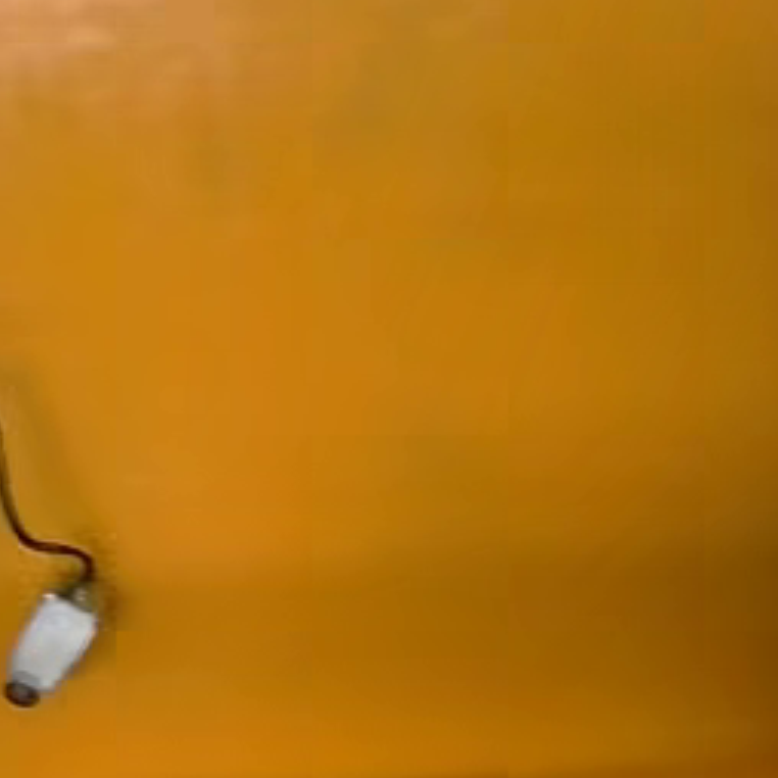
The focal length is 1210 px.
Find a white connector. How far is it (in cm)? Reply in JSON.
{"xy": [59, 635], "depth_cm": 23.3}
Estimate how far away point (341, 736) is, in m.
0.249
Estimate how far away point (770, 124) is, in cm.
21.0
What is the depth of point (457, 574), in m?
0.238
